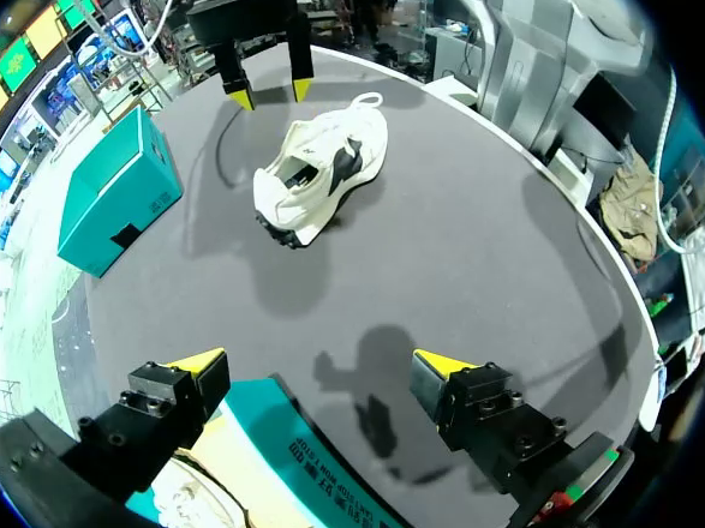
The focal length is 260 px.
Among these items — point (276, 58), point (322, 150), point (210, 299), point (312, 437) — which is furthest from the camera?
point (276, 58)

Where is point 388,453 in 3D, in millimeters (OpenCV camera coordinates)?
(50, 234, 249)

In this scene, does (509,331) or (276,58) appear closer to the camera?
(509,331)

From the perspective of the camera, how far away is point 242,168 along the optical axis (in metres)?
0.434

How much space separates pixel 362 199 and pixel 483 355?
0.288 meters

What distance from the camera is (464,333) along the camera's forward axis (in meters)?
0.302

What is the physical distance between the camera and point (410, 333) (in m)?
0.308

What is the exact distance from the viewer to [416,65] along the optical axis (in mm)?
1679

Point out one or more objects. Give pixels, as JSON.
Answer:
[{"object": "white shoe", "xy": [310, 180]}]

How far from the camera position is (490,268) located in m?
0.333

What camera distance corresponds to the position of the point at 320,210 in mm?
355

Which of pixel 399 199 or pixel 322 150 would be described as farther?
pixel 399 199

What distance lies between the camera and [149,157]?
0.314m

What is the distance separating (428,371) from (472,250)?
297mm

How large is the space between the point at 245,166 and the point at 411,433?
1.706 ft

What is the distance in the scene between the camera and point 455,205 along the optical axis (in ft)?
1.231

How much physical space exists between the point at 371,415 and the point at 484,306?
20.5 cm

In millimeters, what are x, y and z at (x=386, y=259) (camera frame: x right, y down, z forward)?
(46, -6, 347)
